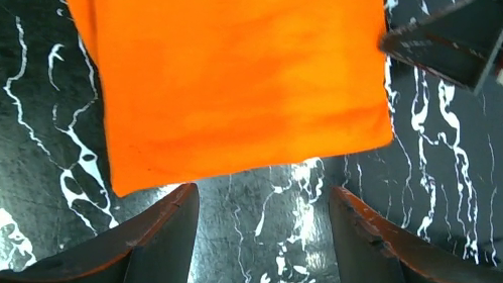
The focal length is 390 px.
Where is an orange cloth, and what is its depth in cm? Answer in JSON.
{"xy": [228, 14], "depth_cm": 25.8}
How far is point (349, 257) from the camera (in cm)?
11.6
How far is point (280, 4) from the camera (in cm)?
27.3
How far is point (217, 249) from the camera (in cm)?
29.0
